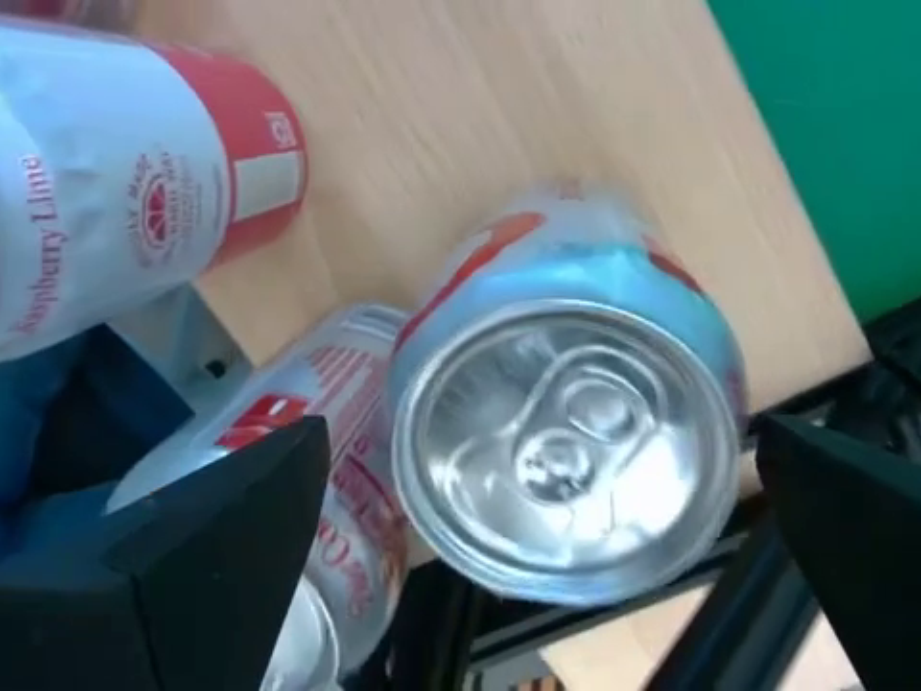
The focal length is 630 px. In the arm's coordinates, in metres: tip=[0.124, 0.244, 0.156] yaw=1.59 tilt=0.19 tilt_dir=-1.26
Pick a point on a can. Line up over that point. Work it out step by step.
Can: pixel (565, 446)
Going straight down, the gripper lands at: (561, 453)
Error right in the picture ≈ 0.001 m
Error up in the picture ≈ 0.006 m
Picture right, in the arm's axes = (cos(yaw), sin(yaw)) = (cos(1.59), sin(1.59)) = (-0.019, 1.000)
Picture up, in the arm's axes = (-sin(yaw), cos(yaw)) = (-1.000, -0.019)
Move = error right · picture right + error up · picture up = 0.001 · (-0.019, 1.000) + 0.006 · (-1.000, -0.019) = (-0.006, 0.001) m
Target = tip + move = (0.124, 0.244) + (-0.006, 0.001) = (0.118, 0.245) m
Distance to move = √((-0.006)² + 0.001²) = 0.006 m
Lined up before moving (within 0.02 m)? 0.006 < 0.02, so yes
